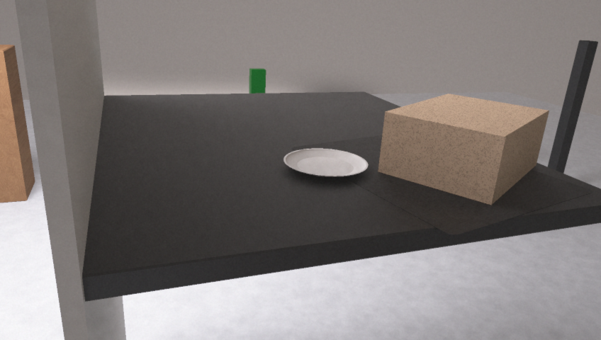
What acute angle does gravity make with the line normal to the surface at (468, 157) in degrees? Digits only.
90

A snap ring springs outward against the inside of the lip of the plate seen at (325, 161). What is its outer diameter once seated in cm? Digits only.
12.8

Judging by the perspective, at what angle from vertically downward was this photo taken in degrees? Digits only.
70

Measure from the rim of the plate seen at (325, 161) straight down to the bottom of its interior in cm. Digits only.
0.8

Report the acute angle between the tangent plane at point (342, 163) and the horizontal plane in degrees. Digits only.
1

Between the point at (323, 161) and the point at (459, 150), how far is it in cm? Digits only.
21.7

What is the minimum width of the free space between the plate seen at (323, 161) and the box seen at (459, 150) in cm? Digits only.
1.7

